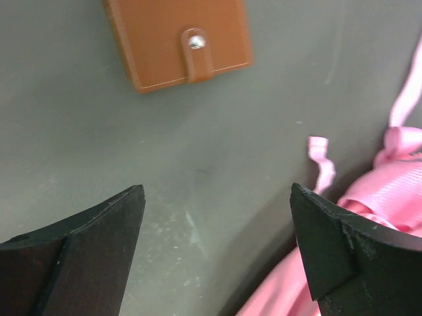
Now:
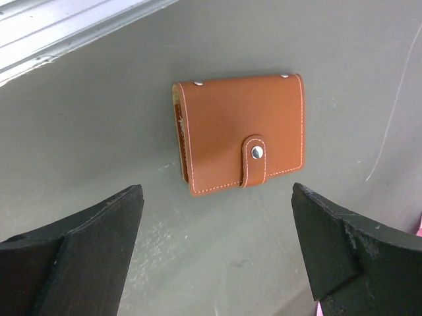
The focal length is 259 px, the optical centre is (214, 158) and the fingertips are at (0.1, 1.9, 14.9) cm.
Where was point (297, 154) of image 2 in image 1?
[241, 49]
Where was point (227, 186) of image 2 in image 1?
[174, 82]
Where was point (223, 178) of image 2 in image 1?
[168, 72]
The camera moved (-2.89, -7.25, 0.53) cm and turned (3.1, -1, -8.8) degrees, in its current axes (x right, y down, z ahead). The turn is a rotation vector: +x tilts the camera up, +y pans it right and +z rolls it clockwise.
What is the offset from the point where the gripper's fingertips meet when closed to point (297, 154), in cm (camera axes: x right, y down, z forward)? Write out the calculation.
Match in image 1: (241, 49)
Lens distortion: small
Without the rotation = (241, 49) rotated by (-3.1, 1, 8.8) degrees = (260, 70)
Disparity in y = 70 - 154 = -84 px
Pixels from centre = 70 - 158 = -88 px
Depth = (focal length * move down - pixels from centre * move ahead) / disparity = (259 * (-7.25) - (-88) * 0.53) / (-84) = (-1877.75 - (-46.64)) / (-84) = -1831.11 / (-84) = 21.8 cm
Right of the camera = (x - centre x) * depth / focal length = (297 - 214) * 21.8 / 259 = 7.0 cm
Down from the camera = (y - centre y) * depth / focal length = (154 - 158) * 21.8 / 259 = -0.3 cm
From the fingertips = (right, down, depth) - fingertips = (7.0, -0.3, 21.8) - (0.1, 1.9, 14.9) = (6.9, -2.2, 6.9) cm
Between the fingers? no
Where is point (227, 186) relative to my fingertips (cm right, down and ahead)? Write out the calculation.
Match in image 1: (174, 82)
Lens distortion: small
Without the rotation = (174, 82) rotated by (-3.1, 1, 8.8) degrees = (190, 92)
Disparity in y = 92 - 186 = -94 px
Pixels from centre = 92 - 158 = -66 px
Depth = (focal length * move down - pixels from centre * move ahead) / disparity = (259 * (-7.25) - (-66) * 0.53) / (-94) = (-1877.75 - (-34.98)) / (-94) = -1842.77 / (-94) = 19.6 cm
Right of the camera = (x - centre x) * depth / focal length = (227 - 214) * 19.6 / 259 = 1.0 cm
Down from the camera = (y - centre y) * depth / focal length = (186 - 158) * 19.6 / 259 = 2.1 cm
From the fingertips = (right, down, depth) - fingertips = (1.0, 2.1, 19.6) - (0.1, 1.9, 14.9) = (0.9, 0.2, 4.7) cm
Between the fingers? no
